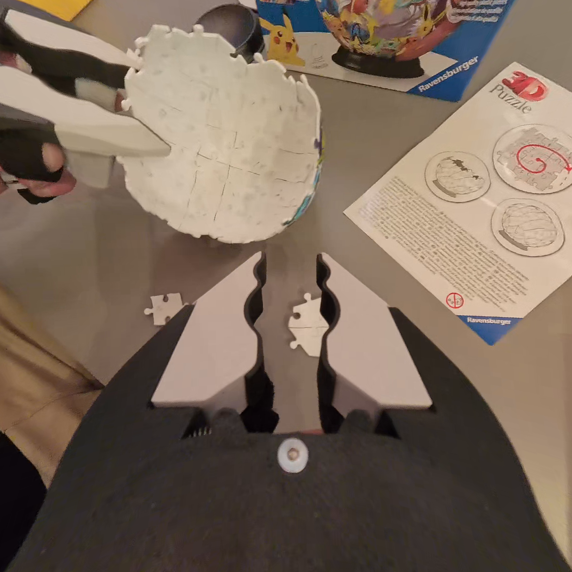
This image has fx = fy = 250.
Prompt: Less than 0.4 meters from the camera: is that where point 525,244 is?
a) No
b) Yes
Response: b)

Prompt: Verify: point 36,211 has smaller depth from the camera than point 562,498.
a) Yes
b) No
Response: b)

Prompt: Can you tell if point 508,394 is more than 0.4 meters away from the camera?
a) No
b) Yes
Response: a)

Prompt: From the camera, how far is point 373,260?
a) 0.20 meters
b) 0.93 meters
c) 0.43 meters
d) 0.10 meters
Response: a)

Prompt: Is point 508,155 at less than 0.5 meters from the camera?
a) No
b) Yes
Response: b)

